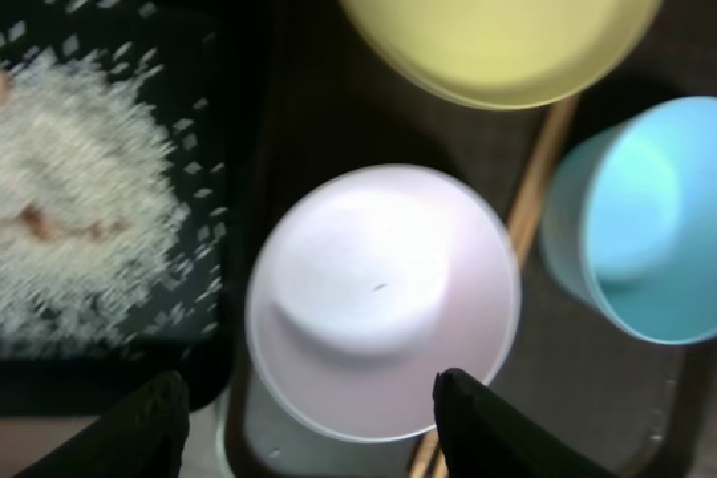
**Question:** Check the distance from my fingertips to the light blue bowl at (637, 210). Give it in mm. Roughly is fine.
**Answer:** 257 millimeters, roughly.

